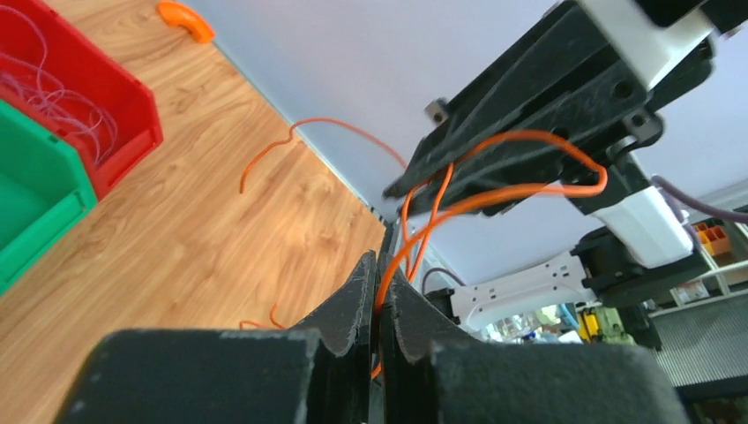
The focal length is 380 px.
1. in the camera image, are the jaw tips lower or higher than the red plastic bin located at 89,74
In the camera image, the jaw tips appear lower than the red plastic bin located at 89,74.
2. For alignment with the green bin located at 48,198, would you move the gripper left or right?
Left, no doubt.
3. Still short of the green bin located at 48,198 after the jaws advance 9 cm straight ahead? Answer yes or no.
Yes
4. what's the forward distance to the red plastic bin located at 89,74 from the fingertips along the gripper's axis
Looks like 11 in.
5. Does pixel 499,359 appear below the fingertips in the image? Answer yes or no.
Yes.
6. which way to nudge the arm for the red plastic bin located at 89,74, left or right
Left, I think.
